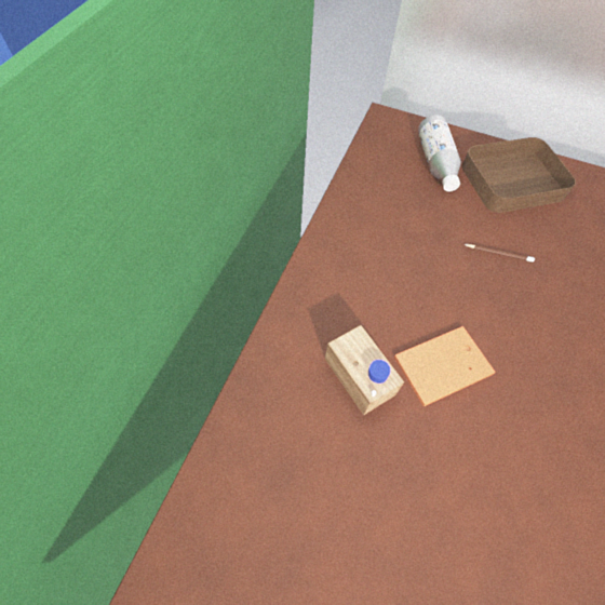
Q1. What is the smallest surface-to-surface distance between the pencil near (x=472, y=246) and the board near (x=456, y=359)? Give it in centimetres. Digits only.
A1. 17.5

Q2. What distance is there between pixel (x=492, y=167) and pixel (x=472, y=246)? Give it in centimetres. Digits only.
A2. 23.1

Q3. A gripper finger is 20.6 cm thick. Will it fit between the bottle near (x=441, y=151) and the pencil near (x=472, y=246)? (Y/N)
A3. N

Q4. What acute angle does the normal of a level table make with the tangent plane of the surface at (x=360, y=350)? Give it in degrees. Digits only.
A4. 90

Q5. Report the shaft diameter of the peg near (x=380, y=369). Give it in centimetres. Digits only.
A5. 3.0

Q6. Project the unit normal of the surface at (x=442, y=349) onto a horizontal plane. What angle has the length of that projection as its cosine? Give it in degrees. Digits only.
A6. 90

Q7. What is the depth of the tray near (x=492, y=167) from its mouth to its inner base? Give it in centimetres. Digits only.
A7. 3.7

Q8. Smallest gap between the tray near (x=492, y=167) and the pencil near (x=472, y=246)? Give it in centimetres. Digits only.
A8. 9.9

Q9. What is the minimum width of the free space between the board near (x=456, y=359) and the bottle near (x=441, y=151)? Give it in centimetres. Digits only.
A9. 29.9

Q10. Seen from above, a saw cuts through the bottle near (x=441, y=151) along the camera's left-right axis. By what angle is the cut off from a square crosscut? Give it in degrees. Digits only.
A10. 8

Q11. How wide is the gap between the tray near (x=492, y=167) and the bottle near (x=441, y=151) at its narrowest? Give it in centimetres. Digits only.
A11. 2.2

